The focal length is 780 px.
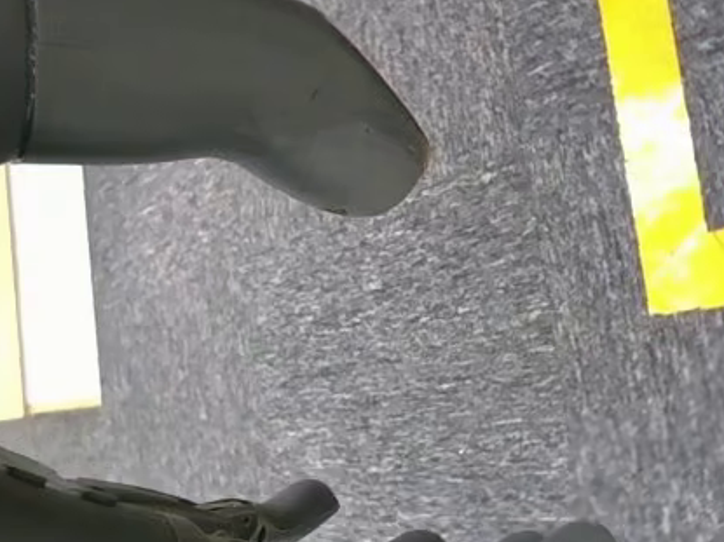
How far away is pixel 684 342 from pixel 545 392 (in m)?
0.142

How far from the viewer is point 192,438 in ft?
3.622

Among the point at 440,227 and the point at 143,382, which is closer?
the point at 440,227

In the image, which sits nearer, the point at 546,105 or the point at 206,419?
the point at 546,105

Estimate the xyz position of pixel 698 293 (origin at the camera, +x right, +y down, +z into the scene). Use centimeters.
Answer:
(27.2, 1.8, 61.2)

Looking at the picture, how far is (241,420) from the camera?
102.9 cm

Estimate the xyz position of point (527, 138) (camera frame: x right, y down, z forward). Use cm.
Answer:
(15.5, -12.2, 72.6)

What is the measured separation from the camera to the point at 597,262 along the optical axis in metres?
0.675

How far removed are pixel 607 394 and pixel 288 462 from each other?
444mm

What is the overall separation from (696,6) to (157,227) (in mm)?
798

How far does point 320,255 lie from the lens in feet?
3.032

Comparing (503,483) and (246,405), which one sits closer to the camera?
(503,483)

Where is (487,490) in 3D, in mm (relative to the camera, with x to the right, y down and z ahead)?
(125, 218, 754)

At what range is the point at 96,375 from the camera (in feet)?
4.190

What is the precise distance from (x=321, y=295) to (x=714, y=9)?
19.97 inches

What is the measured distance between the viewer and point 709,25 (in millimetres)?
609

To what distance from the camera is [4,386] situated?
1.184 meters

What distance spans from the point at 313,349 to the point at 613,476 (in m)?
0.398

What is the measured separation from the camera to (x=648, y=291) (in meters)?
0.642

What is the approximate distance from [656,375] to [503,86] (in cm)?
30.5

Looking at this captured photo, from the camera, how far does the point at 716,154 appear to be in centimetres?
60.3
